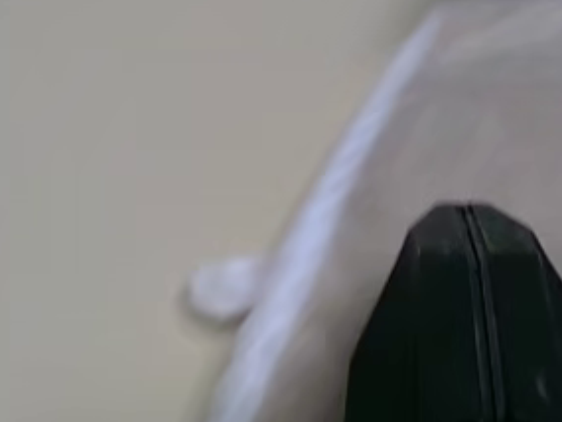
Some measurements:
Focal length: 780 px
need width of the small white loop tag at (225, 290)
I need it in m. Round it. 0.02 metres
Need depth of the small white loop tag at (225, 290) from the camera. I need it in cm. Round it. 19 centimetres
